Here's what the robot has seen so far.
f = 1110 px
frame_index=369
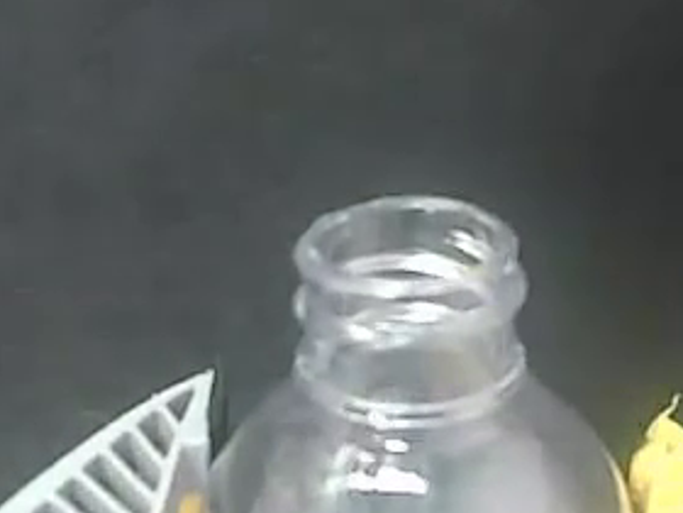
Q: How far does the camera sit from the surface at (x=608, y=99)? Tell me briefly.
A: 186 mm, roughly.
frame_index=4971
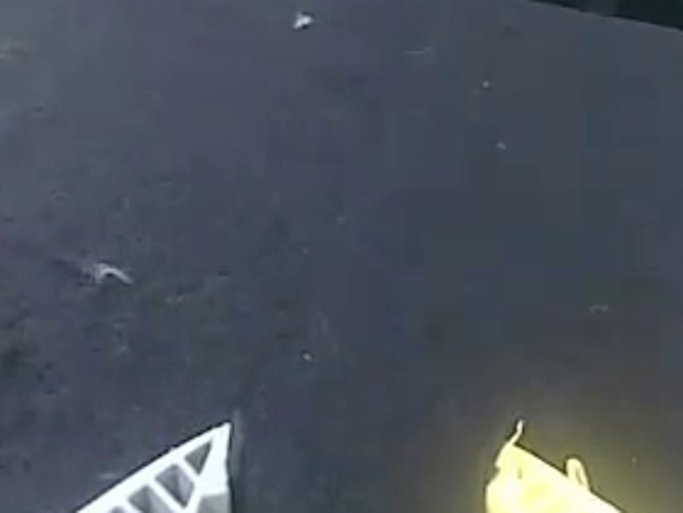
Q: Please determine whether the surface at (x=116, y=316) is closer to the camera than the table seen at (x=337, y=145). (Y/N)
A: Y
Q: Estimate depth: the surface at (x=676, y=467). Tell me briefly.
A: Around 276 mm.
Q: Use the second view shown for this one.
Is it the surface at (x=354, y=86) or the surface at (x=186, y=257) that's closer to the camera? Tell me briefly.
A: The surface at (x=186, y=257).
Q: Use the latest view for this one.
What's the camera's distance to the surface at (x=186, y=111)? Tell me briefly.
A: 376 mm.
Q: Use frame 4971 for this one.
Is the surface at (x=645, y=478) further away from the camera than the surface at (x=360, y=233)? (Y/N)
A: N
